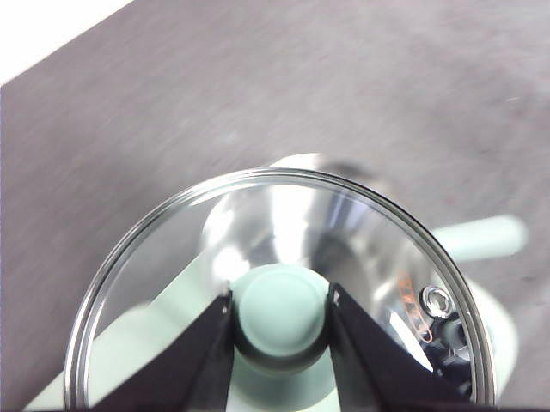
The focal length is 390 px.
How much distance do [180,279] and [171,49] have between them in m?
0.465

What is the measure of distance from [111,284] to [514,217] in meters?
0.432

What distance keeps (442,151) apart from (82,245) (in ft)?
1.377

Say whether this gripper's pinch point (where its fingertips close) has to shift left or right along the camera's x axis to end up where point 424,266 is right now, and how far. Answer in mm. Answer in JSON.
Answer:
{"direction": "right", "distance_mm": 58}

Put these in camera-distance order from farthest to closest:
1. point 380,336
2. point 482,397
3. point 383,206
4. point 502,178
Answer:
point 502,178, point 383,206, point 482,397, point 380,336

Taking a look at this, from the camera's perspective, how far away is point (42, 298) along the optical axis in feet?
1.237

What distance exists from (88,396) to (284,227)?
0.097 meters

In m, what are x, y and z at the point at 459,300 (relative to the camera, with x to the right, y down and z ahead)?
(0.069, 0.037, 0.153)

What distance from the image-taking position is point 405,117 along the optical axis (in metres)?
0.498

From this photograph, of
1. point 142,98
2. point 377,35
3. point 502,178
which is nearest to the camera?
point 502,178

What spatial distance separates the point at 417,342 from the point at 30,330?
1.183 ft

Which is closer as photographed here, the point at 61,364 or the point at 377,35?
the point at 61,364

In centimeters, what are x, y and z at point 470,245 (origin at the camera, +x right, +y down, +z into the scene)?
(14.2, 2.9, 29.4)

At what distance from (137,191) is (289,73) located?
253 mm

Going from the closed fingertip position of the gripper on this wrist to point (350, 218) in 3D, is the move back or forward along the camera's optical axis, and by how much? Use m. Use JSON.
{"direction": "forward", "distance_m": 0.048}

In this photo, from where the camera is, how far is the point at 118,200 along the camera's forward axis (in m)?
0.429

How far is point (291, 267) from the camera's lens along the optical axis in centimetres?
11.7

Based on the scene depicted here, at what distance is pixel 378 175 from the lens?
456 mm

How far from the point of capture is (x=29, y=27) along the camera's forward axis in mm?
482

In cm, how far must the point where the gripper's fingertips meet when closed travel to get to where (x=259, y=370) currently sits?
2.3

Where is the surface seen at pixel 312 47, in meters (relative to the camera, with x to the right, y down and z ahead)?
(0.043, -0.223, 0.549)

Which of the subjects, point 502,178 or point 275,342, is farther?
point 502,178

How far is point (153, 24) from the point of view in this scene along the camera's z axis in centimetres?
56.0

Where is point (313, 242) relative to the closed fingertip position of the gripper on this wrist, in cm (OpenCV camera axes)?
(1.3, -1.4, 4.9)

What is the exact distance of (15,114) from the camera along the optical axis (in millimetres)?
479

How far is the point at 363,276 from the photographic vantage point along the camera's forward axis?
0.535 ft

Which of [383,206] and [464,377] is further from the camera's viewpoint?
[383,206]
